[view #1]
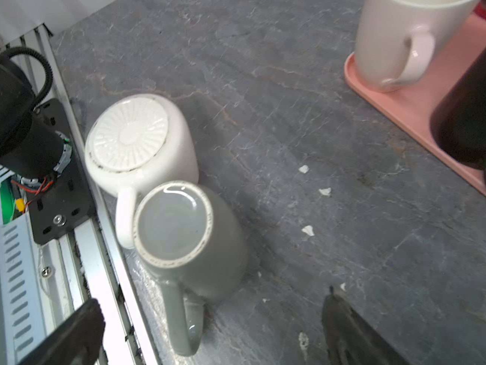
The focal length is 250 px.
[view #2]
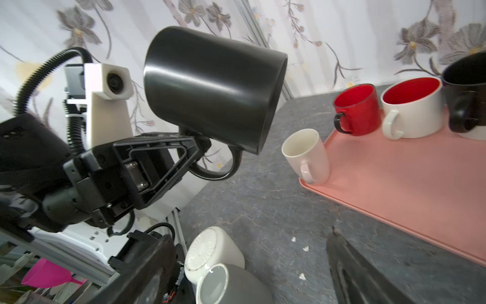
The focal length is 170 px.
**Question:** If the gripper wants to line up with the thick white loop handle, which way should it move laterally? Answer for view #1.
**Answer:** left

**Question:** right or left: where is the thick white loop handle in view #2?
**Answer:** right

